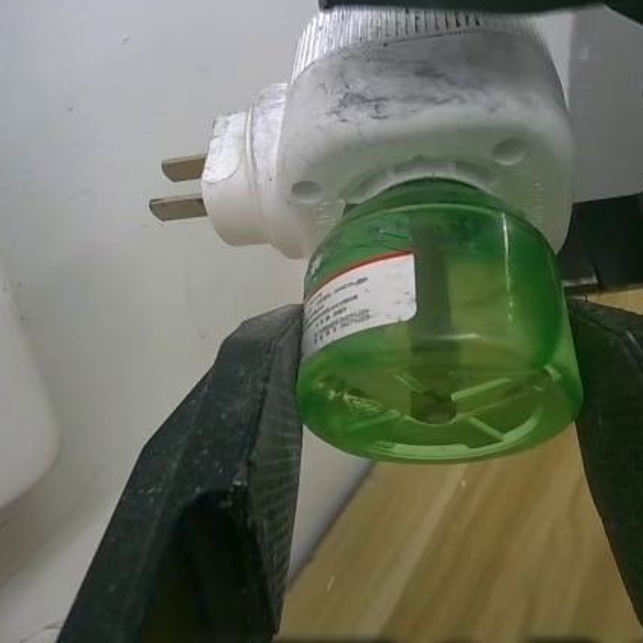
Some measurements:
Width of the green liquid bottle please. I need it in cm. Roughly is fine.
4 centimetres
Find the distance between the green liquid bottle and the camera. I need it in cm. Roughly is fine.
7 centimetres
